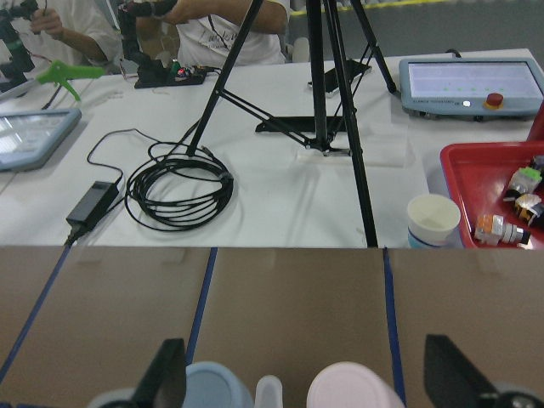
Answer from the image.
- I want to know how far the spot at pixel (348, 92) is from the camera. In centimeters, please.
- 53.1 cm, roughly.
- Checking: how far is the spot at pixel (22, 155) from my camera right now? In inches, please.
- Around 32.7 in.
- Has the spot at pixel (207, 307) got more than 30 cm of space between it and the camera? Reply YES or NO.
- YES.
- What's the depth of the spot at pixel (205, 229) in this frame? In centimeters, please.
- Its depth is about 64.0 cm.
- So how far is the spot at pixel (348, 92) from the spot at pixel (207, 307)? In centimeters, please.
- 33.4 cm or so.
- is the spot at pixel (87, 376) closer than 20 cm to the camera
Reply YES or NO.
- NO.
